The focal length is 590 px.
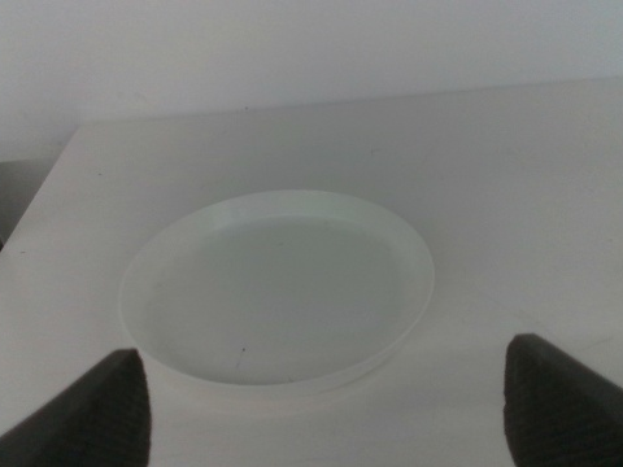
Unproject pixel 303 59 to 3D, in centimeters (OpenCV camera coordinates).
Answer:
(-0.9, -17.8, 59.9)

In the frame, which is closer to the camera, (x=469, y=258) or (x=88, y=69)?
(x=469, y=258)

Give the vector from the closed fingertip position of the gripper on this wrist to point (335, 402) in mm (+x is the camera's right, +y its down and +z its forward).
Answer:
(7, 55, 172)

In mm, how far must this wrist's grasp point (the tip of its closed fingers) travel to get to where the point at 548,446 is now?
40

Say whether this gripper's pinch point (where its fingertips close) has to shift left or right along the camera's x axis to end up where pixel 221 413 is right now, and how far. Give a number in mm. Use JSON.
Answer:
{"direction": "left", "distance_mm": 50}

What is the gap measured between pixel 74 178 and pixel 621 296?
440mm

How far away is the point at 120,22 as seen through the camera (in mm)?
572

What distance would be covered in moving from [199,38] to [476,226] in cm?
34.1

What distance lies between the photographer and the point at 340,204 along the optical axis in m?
0.419

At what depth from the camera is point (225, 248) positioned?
0.407 metres

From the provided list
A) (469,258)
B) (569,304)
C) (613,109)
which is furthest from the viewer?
(613,109)

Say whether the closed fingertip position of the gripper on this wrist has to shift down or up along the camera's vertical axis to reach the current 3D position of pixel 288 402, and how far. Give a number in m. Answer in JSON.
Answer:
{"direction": "down", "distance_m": 0.056}

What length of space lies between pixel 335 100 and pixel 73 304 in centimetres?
36.0

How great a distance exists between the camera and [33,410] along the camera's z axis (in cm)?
30.3

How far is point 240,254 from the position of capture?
399mm

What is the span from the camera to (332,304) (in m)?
0.349

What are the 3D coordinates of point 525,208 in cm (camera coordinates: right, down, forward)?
(15.5, -1.8, 42.7)

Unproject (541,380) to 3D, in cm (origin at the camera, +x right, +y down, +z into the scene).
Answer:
(3.9, 2.5, 10.0)

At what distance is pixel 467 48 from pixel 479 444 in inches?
17.70

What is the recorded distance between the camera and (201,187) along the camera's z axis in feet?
1.619

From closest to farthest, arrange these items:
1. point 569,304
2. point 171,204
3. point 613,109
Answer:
point 569,304 → point 171,204 → point 613,109

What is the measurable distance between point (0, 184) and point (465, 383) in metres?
0.577

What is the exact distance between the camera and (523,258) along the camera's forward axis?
1.236ft

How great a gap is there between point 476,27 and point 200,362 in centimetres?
44.8

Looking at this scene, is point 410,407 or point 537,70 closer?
point 410,407

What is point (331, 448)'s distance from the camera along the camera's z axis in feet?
0.882
